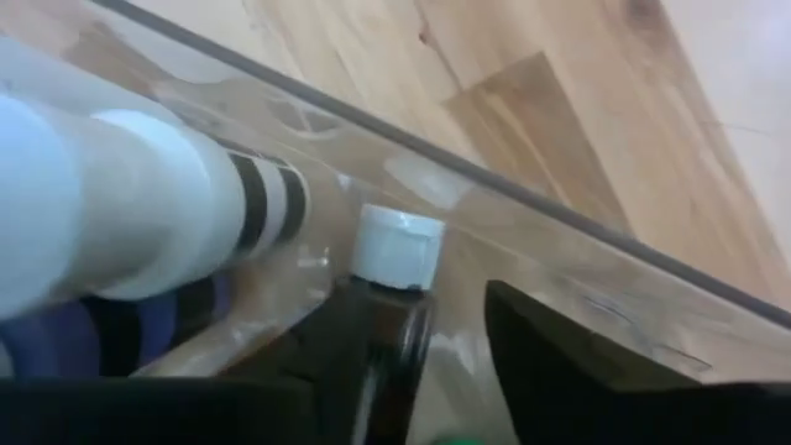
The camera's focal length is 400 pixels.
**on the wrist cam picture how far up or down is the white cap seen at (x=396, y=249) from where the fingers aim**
0.013 m up.

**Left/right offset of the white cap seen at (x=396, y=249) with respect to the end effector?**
0.011 m to the left.

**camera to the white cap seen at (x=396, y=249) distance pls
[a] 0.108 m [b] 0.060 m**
a

